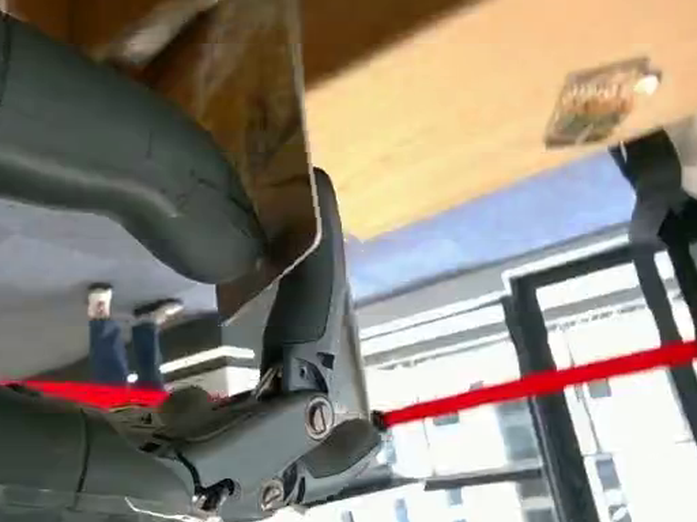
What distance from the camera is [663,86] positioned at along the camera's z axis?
0.48m

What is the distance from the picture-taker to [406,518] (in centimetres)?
360.1

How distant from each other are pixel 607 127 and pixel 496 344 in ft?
10.77

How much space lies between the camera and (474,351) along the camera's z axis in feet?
12.26

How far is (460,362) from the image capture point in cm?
375.9

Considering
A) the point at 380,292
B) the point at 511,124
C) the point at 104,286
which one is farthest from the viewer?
the point at 380,292

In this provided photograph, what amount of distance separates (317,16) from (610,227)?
3080 millimetres

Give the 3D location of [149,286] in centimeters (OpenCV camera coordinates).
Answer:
(-94.0, 11.8, 268.2)

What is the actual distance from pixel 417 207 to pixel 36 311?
2.72m

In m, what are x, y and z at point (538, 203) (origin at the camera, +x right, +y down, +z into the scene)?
(0.774, -0.236, 2.567)

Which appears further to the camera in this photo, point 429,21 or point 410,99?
point 410,99

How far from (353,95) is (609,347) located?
3.28 metres

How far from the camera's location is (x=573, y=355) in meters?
3.39

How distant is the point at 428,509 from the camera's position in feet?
11.71

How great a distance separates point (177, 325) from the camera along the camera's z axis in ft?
10.45

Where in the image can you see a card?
(256, 86)

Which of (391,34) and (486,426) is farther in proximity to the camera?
(486,426)

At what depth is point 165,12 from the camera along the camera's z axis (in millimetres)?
148
